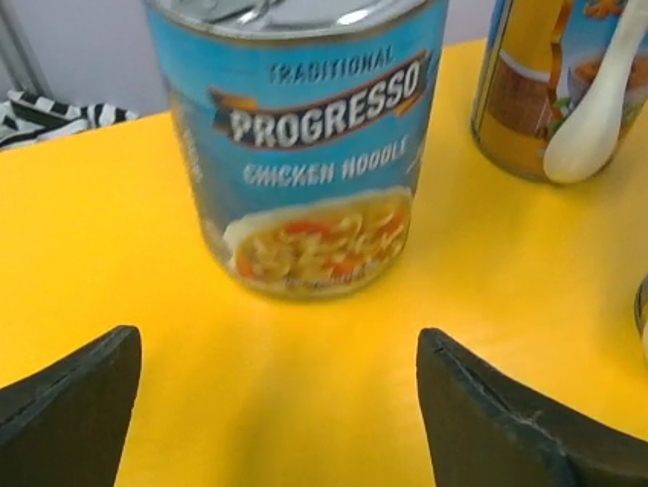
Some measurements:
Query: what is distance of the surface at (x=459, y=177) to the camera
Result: 10.2 inches
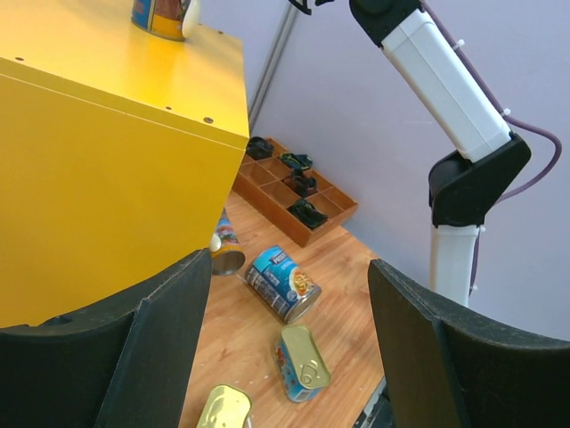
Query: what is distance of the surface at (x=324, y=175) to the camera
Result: 40.0 inches
